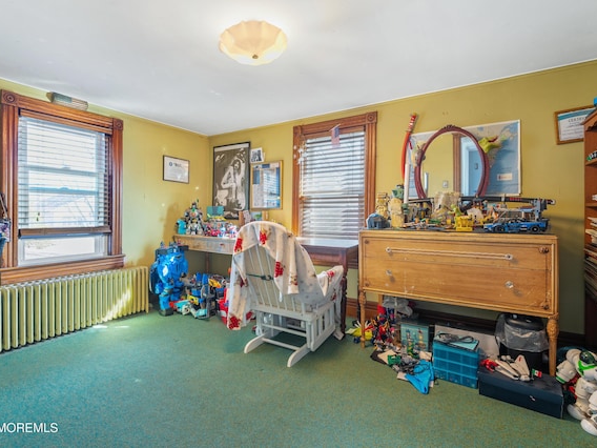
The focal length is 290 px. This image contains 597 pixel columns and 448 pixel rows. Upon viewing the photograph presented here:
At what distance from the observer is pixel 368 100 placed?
3091mm

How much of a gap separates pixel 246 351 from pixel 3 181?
8.57 ft

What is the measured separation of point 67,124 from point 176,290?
2.11 metres

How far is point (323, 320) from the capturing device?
8.33 ft

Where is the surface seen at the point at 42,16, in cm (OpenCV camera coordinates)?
(-154, -125, 172)

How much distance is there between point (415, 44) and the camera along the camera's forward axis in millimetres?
2070

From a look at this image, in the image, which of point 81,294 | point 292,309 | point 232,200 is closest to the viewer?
point 292,309

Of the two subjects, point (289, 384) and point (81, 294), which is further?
point (81, 294)

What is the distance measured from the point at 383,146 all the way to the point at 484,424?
2.46 m

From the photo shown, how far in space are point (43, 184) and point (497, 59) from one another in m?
4.18

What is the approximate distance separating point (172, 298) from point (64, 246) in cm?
124

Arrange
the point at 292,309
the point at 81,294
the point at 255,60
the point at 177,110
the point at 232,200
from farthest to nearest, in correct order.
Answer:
the point at 232,200
the point at 177,110
the point at 81,294
the point at 292,309
the point at 255,60

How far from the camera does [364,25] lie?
186 cm

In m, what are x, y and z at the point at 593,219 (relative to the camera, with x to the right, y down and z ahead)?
(2.10, -0.03, 2.15)

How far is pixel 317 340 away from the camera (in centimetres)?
243

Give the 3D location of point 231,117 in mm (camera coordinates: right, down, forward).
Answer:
(-828, -1312, 3581)

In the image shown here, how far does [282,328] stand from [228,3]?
2348 mm

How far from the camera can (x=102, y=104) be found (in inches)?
124

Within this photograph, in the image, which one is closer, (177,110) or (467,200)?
(467,200)

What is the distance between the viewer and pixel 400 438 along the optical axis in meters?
1.55

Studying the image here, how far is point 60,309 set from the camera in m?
2.68

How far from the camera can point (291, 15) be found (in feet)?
5.70

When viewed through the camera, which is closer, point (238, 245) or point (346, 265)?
point (238, 245)
